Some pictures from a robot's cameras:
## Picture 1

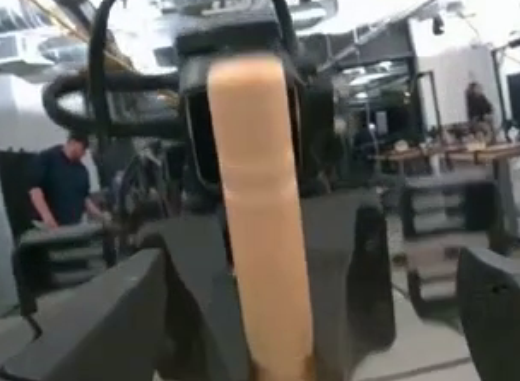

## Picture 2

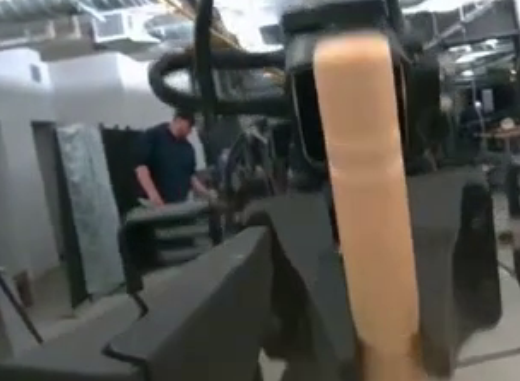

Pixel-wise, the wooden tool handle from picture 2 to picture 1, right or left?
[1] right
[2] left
2
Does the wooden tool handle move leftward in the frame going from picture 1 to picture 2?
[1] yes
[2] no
2
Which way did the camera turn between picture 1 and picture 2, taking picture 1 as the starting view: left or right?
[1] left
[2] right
1
